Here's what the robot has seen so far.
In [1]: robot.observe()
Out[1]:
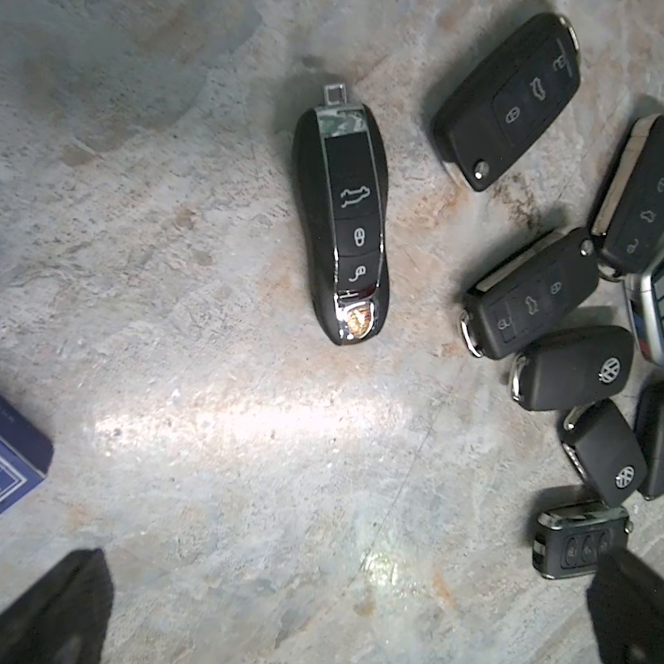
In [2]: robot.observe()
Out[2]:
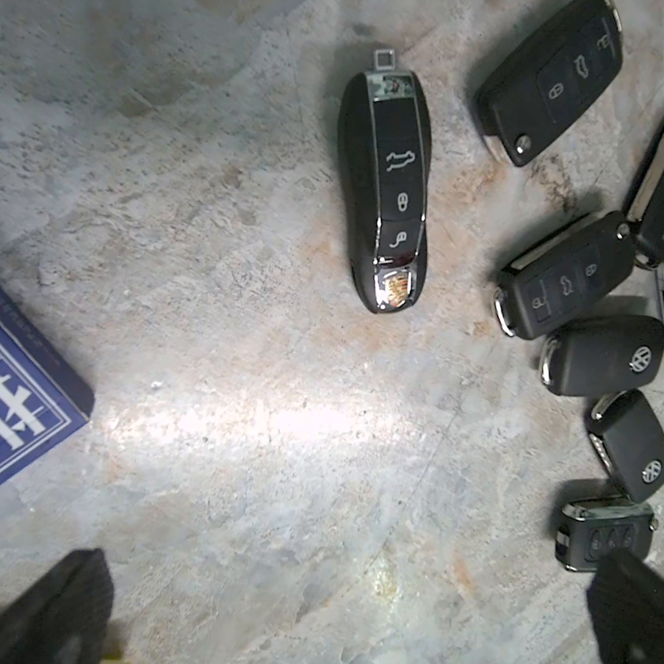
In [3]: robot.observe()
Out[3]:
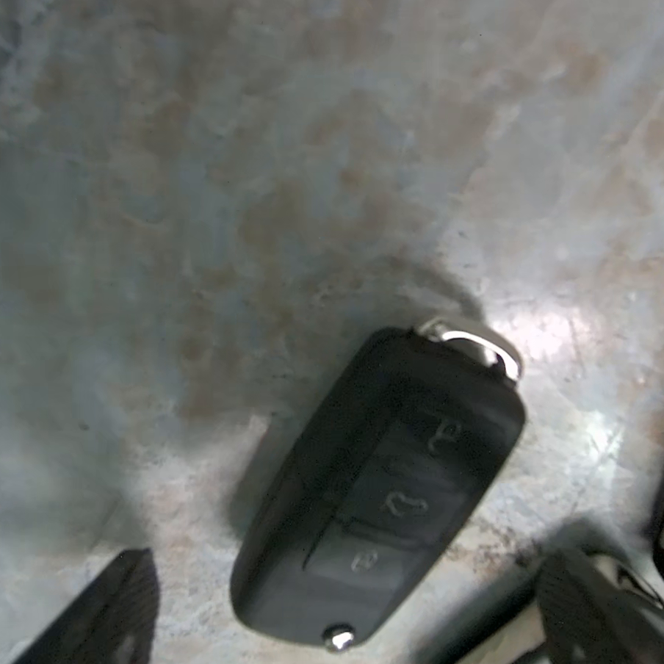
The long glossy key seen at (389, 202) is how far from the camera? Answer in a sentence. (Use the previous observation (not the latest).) The distance from the camera to the long glossy key seen at (389, 202) is 0.16 m.
